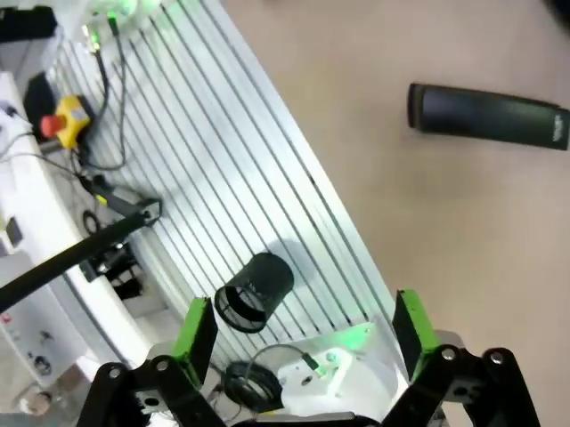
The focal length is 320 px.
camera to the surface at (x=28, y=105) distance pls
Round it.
around 65 cm
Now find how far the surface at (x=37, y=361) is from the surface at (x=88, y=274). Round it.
around 33 cm
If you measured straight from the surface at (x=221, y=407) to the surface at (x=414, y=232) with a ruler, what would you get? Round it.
around 62 cm
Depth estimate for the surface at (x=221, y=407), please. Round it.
around 64 cm
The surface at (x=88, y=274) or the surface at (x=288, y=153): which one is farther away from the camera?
the surface at (x=88, y=274)
